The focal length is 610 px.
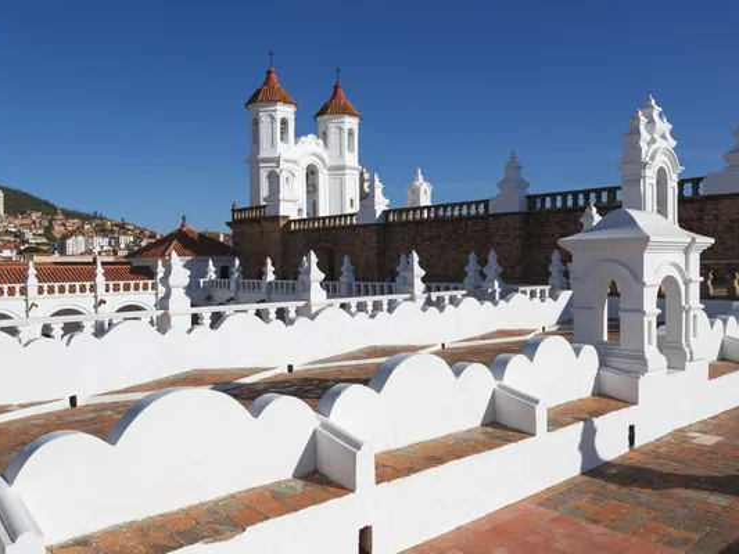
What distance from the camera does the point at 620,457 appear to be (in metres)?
5.77

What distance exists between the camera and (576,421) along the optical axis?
5447mm

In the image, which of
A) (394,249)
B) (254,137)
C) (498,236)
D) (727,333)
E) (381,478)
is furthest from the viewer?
(254,137)

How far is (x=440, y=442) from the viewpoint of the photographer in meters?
4.76

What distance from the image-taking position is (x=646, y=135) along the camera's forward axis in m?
12.6

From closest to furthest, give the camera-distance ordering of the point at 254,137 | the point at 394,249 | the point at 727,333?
the point at 727,333
the point at 394,249
the point at 254,137

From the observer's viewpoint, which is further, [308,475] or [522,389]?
[522,389]

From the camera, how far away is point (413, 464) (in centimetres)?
426

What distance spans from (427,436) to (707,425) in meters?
3.88

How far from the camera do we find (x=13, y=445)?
16.1 feet

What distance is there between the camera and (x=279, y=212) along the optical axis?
30.5 meters

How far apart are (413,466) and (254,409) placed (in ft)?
3.87

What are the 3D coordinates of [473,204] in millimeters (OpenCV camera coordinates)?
(3688, -2587, 21717)

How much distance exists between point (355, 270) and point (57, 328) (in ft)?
61.9

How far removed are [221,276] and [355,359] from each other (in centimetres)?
2493

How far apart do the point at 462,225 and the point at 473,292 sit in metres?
6.87

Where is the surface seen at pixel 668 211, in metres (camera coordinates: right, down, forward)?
(6.82, -1.50, 14.03)

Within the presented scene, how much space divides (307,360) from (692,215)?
1185cm

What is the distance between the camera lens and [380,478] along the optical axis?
399cm

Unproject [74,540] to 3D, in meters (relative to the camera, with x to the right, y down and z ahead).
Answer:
(-1.51, 1.35, 3.08)

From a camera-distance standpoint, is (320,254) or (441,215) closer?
(441,215)

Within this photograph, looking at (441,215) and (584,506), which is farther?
(441,215)

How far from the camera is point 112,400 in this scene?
7006 millimetres
